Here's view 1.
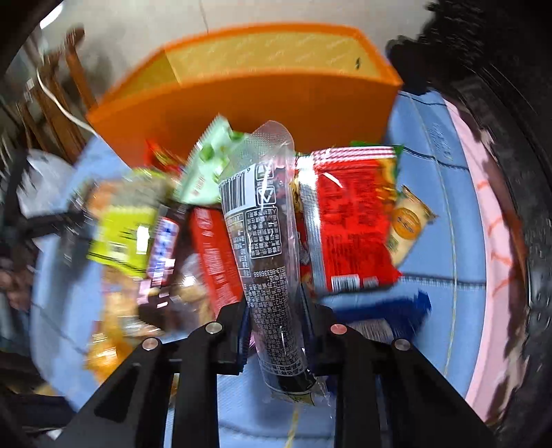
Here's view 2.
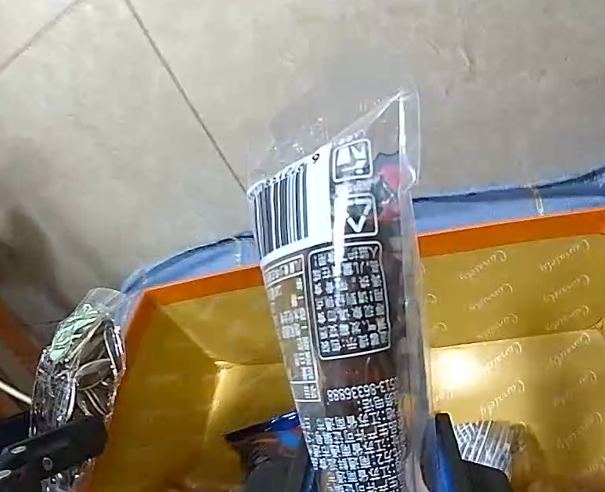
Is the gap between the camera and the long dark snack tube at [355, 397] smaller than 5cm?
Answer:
no
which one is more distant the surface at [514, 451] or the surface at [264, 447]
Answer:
Of the surface at [514, 451] and the surface at [264, 447], the one with the larger depth is the surface at [264, 447].
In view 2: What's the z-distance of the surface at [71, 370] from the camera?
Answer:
The surface at [71, 370] appears at a camera distance of 21.7cm.
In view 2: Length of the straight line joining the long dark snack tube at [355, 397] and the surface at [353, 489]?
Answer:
A straight line from the long dark snack tube at [355, 397] to the surface at [353, 489] would be 2.1cm long.
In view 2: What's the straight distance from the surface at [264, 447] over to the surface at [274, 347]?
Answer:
As the crow flies, the surface at [264, 447] to the surface at [274, 347] is 8.5cm.
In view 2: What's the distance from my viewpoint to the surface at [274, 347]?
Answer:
The surface at [274, 347] is at a depth of 38.9cm.
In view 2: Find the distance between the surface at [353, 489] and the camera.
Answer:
The surface at [353, 489] is at a depth of 9.0cm.
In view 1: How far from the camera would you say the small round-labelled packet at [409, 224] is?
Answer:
The z-distance from the camera to the small round-labelled packet at [409, 224] is 17.1cm.
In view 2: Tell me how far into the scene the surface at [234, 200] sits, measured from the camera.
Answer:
The depth at the surface at [234, 200] is 48.9cm.
